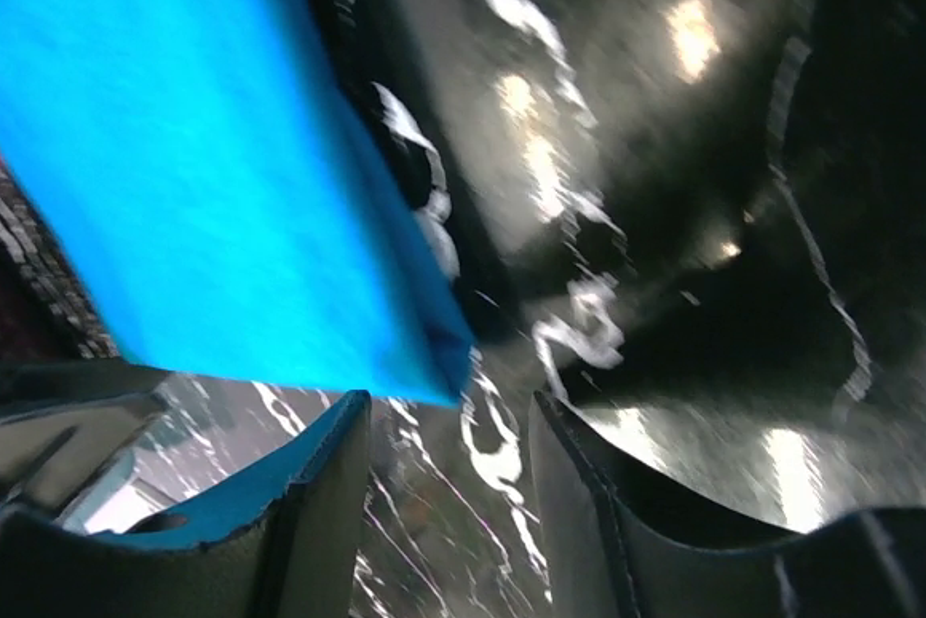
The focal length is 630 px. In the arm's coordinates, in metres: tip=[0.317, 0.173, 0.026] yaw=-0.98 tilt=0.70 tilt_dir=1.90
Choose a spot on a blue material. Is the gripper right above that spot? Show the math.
Blue material: at (146, 75)
Where the gripper would land: (493, 366)
Error right in the picture: about -0.099 m
Error up in the picture: about 0.058 m
Picture right, in the arm's axes = (cos(yaw), sin(yaw)) = (cos(-0.98), sin(-0.98)) = (0.557, -0.830)
Picture up, in the arm's axes = (-sin(yaw), cos(yaw)) = (0.830, 0.557)
Move = error right * picture right + error up * picture up = -0.099 * (0.557, -0.830) + 0.058 * (0.830, 0.557) = (-0.007, 0.114) m
New position = tip + move = (0.317, 0.173) + (-0.007, 0.114) = (0.310, 0.287) m
Length of the move = sqrt((-0.007)^2 + 0.114^2) = 0.114 m
Lined up (within 0.02 m)? 0.114 >= 0.02, so no
